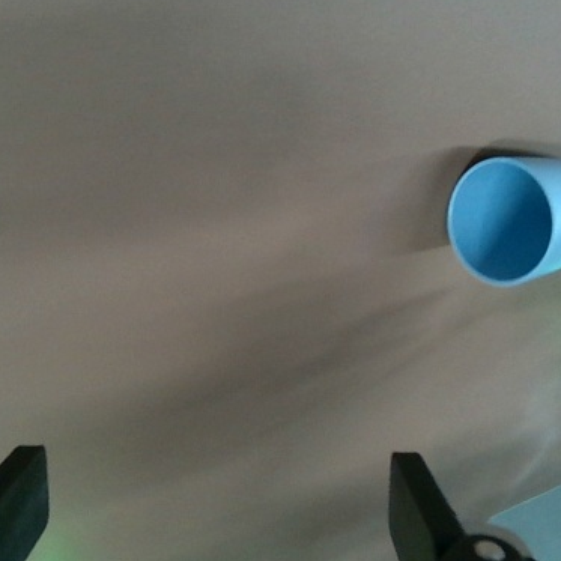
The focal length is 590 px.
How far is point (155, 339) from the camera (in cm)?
35.2
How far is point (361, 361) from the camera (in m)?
0.46
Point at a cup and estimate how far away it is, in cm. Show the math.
Pixel: (527, 215)
Edges: (539, 158), (539, 275)
Span in pixels = 275 - 158 = 117 px
Physical span ≈ 7.1 cm
Distance from the camera = focal length × physical span / span in pixels = 590 × 7.1 / 117 = 35.8 cm
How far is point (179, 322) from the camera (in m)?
0.35
